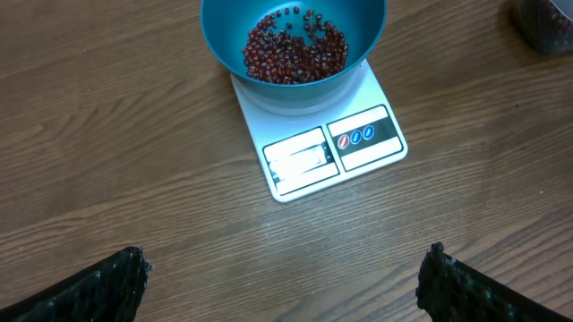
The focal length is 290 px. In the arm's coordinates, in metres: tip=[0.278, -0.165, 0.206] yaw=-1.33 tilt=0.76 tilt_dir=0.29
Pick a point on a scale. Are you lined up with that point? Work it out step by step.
Scale: pixel (325, 141)
Spot straight below the gripper: (294, 257)
Offset right in the image ≈ 0.033 m
Offset up in the image ≈ 0.117 m
Image right, in the arm's axes = (cos(yaw), sin(yaw)) = (cos(-1.33), sin(-1.33)) = (0.238, -0.971)
Image up, in the arm's axes = (-sin(yaw), cos(yaw)) = (0.971, 0.238)
Move = offset right × image right + offset up × image up = 0.033 × (0.238, -0.971) + 0.117 × (0.971, 0.238) = (0.121, -0.004) m
New position = tip + move = (0.278, -0.165) + (0.121, -0.004) = (0.399, -0.169) m
Length of the move = √(0.121² + (-0.004)²) = 0.121 m
Lined up (within 0.02 m)? 0.121 ≥ 0.02, so no
